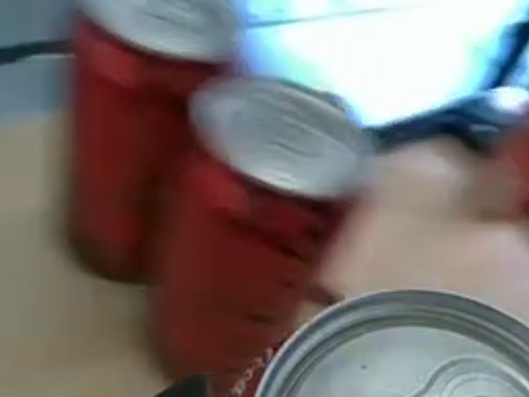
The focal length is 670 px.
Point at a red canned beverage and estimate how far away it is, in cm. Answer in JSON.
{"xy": [277, 170], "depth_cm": 20.2}
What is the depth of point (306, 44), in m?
2.417
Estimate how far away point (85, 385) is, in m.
0.271
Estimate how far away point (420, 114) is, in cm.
73.2
